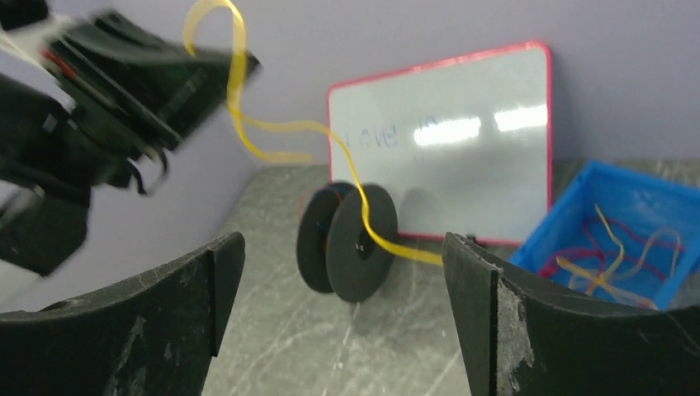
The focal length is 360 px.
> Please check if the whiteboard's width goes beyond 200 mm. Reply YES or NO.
YES.
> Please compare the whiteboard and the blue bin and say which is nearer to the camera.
blue bin
